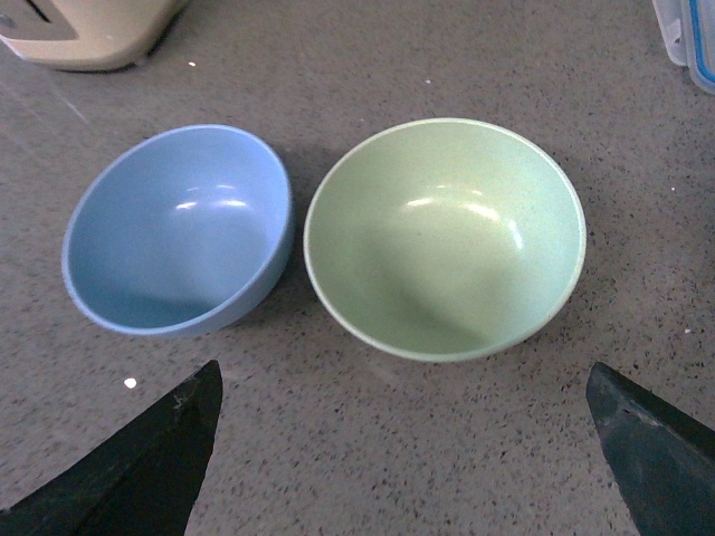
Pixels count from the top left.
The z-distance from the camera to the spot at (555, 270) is 8.5 inches.
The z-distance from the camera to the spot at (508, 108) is 12.1 inches.
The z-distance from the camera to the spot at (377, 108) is 12.9 inches.
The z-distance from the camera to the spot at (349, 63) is 13.9 inches.
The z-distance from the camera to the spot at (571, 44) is 12.6 inches.
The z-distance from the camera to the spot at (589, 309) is 9.5 inches.
